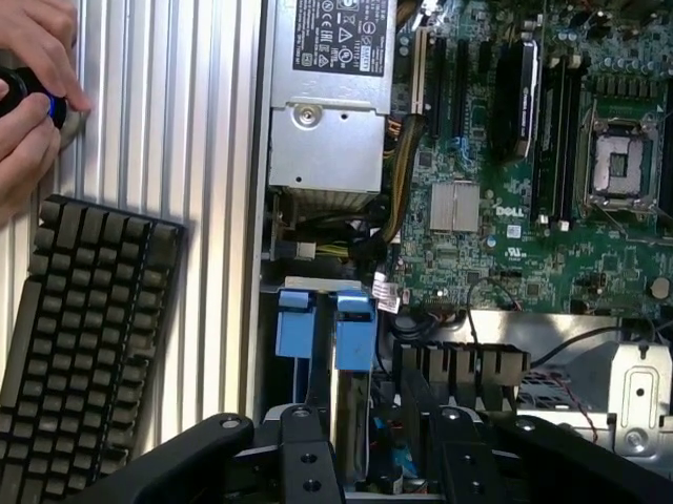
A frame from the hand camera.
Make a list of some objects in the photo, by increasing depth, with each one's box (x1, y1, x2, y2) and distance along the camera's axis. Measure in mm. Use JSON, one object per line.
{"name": "silver power supply", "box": [269, 0, 396, 210], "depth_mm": 228}
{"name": "black RAM module", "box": [531, 58, 587, 226], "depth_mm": 350}
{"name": "black keyboard", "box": [0, 195, 184, 504], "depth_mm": 361}
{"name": "black RAM module", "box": [451, 39, 469, 139], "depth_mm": 376}
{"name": "black RAM module", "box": [658, 80, 673, 232], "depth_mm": 387}
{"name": "green motherboard", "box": [390, 0, 673, 317], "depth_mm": 390}

